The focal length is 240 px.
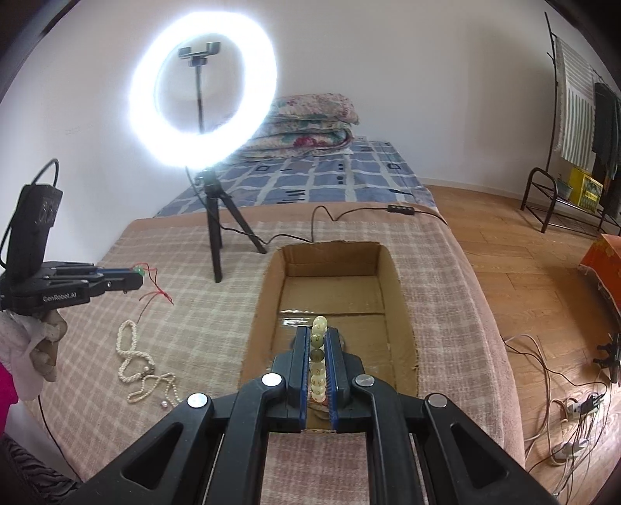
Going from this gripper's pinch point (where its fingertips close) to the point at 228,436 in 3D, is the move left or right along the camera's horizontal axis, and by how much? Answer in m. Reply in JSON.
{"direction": "left", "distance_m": 0.023}

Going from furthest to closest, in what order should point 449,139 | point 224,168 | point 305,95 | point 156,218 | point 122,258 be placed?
point 449,139
point 224,168
point 305,95
point 156,218
point 122,258

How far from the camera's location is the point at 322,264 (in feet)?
1.252

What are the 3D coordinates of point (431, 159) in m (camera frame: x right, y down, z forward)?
(0.850, -0.795, 1.429)

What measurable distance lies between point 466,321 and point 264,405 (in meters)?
0.330

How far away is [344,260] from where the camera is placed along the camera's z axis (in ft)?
1.227

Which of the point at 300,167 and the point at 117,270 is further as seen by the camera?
the point at 300,167

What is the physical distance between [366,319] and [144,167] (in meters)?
0.923

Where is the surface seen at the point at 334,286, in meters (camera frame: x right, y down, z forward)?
(0.035, 0.025, 0.374)

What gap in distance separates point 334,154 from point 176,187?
2.539 ft

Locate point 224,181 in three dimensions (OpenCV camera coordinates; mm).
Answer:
(-379, -381, 932)

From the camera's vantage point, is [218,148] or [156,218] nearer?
[218,148]

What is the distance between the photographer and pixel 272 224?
1.828 feet

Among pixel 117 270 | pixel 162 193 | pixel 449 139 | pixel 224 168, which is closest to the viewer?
pixel 117 270

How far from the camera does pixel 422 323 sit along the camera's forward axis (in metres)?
0.311

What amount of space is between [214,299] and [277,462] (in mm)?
279

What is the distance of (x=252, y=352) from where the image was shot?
0.244 meters

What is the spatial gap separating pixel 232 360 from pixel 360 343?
0.564 feet

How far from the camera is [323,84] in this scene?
1.198 meters

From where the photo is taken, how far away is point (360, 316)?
0.327 metres

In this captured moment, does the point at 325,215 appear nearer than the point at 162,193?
Yes

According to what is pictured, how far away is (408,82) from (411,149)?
0.500m

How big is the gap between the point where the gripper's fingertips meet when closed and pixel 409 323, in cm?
15.6

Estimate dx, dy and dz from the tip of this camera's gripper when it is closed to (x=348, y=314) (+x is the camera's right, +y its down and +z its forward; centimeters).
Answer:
(4.9, 2.5, 20.1)

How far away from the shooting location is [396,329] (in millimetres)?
275

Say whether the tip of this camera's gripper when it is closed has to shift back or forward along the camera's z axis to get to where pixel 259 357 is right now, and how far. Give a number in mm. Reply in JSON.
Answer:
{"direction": "forward", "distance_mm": 130}

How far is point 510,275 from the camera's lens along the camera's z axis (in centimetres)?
79.3
